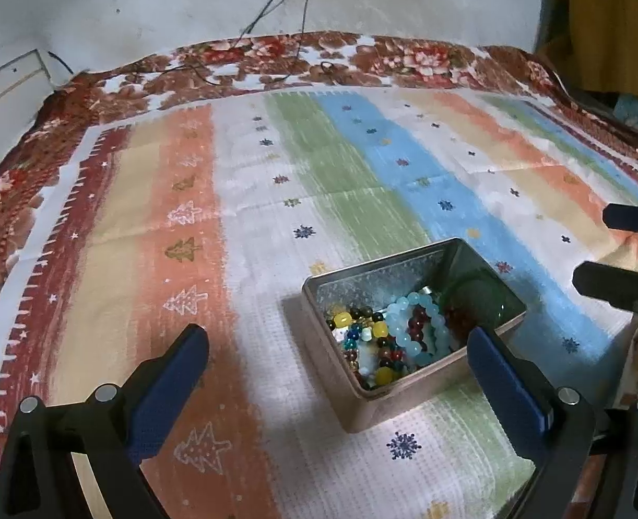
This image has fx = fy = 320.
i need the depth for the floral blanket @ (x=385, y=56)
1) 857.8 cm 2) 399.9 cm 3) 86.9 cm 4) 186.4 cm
3
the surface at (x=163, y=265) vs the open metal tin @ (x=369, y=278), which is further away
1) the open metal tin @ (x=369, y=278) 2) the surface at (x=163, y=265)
2
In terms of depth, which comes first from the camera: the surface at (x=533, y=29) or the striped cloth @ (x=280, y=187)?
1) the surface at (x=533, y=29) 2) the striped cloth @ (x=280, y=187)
2
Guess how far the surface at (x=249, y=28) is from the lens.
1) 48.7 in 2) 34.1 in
2
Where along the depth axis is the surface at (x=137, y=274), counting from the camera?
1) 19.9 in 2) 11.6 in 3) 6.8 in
2
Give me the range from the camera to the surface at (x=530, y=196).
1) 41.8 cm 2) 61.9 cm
1
